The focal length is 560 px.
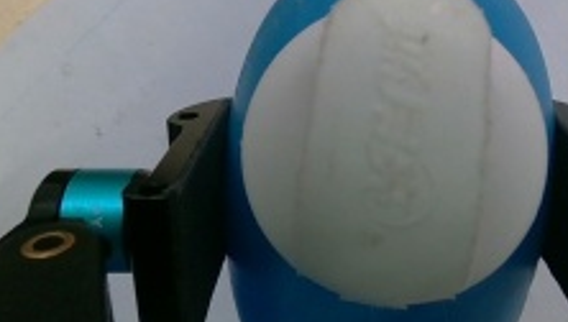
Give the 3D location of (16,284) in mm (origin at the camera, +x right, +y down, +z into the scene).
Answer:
(-30, 14, 67)

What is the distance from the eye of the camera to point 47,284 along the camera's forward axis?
0.218 ft

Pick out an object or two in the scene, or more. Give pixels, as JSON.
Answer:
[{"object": "blue bottle", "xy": [382, 141]}]

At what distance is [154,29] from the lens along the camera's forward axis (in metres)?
0.262

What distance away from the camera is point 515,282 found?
0.305 feet

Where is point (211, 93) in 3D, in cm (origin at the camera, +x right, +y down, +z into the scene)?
(-3.3, -3.1, 25.8)

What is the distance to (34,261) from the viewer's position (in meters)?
0.070

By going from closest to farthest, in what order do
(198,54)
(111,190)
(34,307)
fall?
1. (34,307)
2. (111,190)
3. (198,54)

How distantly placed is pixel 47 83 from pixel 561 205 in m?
0.243

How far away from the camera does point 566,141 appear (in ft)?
0.301

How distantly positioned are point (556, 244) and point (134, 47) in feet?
0.710

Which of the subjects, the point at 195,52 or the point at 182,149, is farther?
the point at 195,52

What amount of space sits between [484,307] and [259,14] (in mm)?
193

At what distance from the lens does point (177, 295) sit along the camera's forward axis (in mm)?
82

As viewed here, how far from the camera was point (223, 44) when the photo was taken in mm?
257

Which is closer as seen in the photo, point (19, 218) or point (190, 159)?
point (190, 159)

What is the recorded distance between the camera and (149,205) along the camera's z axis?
0.256ft
